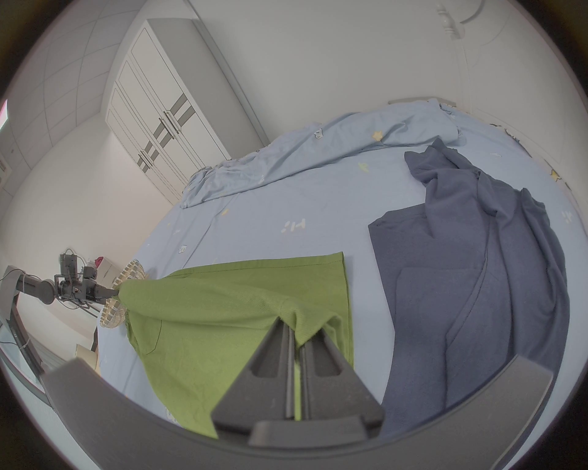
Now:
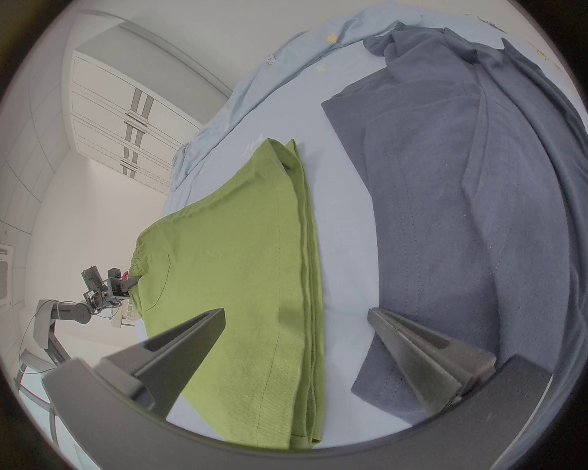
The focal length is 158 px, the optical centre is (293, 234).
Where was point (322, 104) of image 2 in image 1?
[369, 226]
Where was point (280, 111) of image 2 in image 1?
[323, 201]
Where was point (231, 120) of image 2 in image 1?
[267, 176]
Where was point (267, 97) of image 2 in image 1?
[307, 170]
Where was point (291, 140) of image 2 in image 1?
[340, 253]
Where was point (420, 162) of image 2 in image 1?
[429, 314]
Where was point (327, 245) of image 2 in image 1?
[359, 353]
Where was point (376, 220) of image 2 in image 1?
[394, 345]
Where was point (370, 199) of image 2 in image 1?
[393, 328]
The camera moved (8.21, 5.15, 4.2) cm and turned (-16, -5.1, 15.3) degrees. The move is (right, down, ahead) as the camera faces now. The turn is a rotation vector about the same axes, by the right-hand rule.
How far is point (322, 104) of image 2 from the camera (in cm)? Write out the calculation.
Same point in image 1: (369, 226)
Lens distortion: too large to triangulate
Depth ≈ 16.4 cm
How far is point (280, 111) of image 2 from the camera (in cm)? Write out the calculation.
Same point in image 1: (323, 201)
Lens distortion: too large to triangulate
Depth ≈ 24.5 cm
